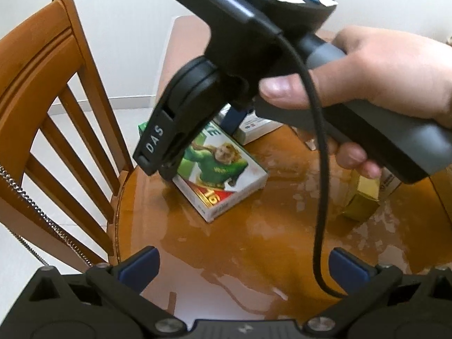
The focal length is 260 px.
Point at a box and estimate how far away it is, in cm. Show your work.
Pixel: (217, 175)
Endpoints: (189, 202), (242, 148)
Size in pixels = √((242 − 189)² + (202 − 148)²) = 76 px
Actual size ≈ 6.9 cm
Distance from the camera = focal length × actual size ÷ size in pixels = 260 × 6.9 ÷ 76 = 23.6 cm
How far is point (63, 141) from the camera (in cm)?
37.0
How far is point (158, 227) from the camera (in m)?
0.218
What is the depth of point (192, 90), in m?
0.127
